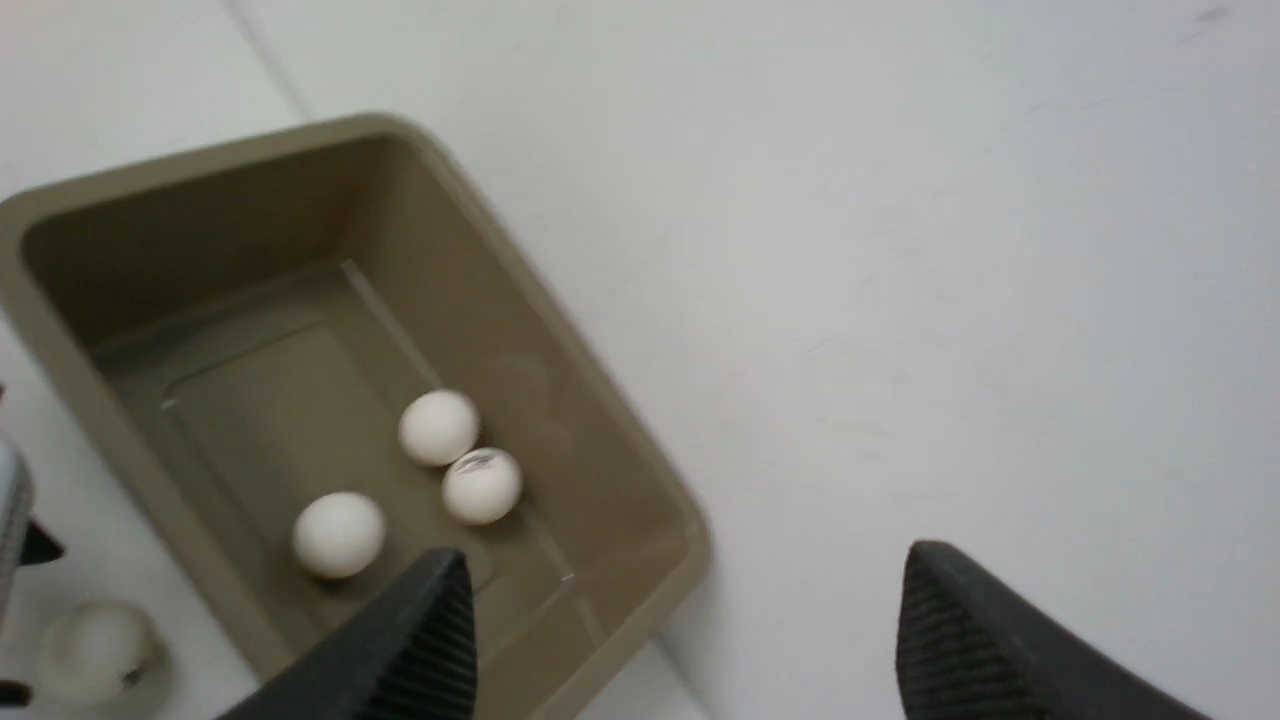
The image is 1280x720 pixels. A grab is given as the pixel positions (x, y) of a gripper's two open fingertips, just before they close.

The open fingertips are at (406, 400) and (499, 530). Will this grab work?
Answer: Yes

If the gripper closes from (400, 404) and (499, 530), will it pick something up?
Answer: Yes

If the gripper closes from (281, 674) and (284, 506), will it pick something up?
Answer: No

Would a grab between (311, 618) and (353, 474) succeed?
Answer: Yes

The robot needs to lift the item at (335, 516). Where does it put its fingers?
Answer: [[285, 499], [378, 584]]

